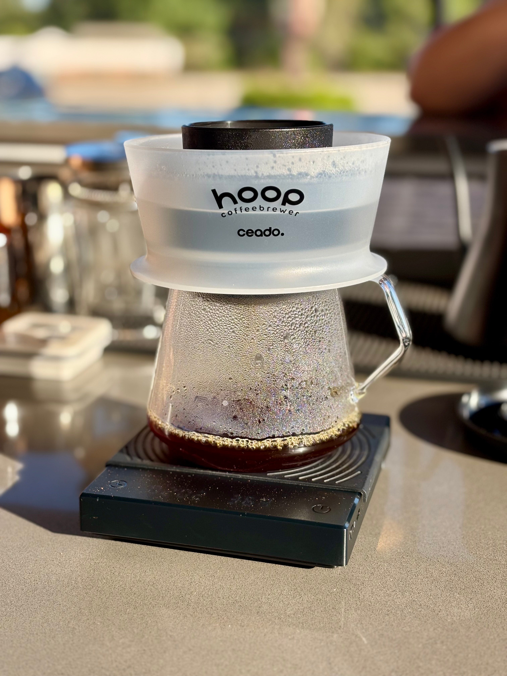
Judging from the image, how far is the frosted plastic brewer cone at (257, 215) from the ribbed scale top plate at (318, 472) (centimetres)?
14.0
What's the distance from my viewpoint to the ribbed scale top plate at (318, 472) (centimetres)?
59.1
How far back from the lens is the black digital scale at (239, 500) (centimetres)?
56.7
